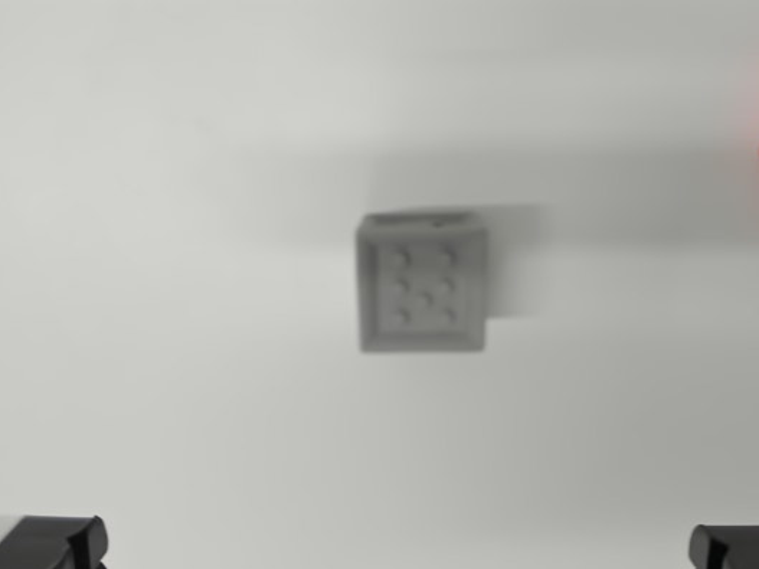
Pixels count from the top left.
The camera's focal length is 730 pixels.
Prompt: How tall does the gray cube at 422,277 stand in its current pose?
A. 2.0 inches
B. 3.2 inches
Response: A.

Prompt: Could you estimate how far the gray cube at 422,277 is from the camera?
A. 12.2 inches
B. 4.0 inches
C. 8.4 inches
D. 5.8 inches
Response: A.

